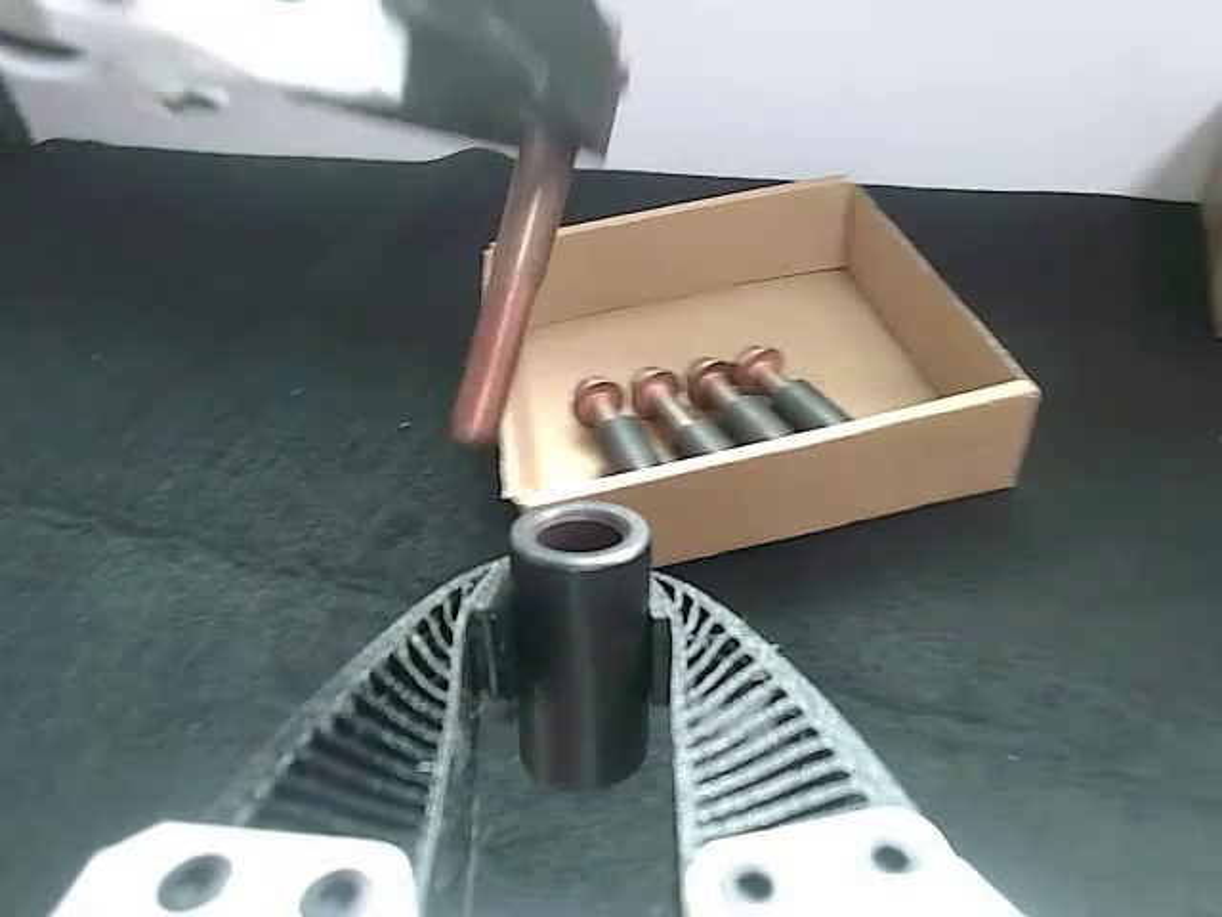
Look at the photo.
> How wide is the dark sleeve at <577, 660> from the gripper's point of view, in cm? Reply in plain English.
The dark sleeve at <577, 660>: about 2.0 cm.
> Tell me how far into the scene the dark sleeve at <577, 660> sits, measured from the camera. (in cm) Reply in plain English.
Depth: 12.1 cm.
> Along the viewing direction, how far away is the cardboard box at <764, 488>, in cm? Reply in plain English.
Close to 26.0 cm.
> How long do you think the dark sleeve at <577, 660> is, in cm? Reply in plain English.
Roughly 4.2 cm.
